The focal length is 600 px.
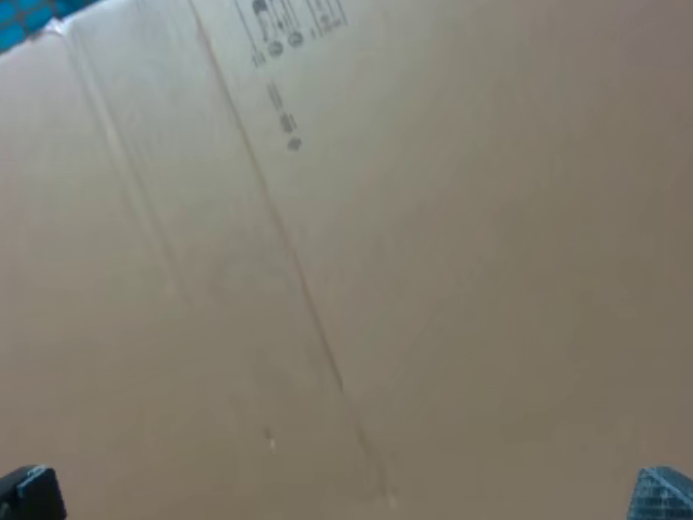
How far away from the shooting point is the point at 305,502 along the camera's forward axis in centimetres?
65.4

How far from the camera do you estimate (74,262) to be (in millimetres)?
679

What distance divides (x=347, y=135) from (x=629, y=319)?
13.60 inches

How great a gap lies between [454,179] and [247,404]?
331mm

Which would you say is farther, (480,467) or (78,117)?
(78,117)

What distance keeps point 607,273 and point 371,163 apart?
266mm

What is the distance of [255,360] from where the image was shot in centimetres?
65.7

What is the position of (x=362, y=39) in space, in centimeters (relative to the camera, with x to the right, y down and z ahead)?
(1.6, -23.0, 63.3)

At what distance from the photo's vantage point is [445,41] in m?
0.623

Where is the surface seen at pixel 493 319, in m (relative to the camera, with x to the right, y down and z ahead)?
(0.152, 0.063, 0.623)

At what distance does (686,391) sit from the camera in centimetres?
59.9

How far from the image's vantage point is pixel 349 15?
63.4 cm

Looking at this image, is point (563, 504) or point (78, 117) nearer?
point (563, 504)

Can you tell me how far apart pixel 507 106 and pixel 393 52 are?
13.0 cm

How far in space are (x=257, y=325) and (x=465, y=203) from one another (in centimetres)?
25.9

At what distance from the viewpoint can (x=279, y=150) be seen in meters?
0.647

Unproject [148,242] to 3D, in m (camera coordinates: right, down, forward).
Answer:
(-0.222, -0.019, 0.668)

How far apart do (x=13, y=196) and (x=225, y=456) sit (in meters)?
0.387

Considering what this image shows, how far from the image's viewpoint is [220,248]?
658 mm

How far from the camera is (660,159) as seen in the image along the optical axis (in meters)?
0.599
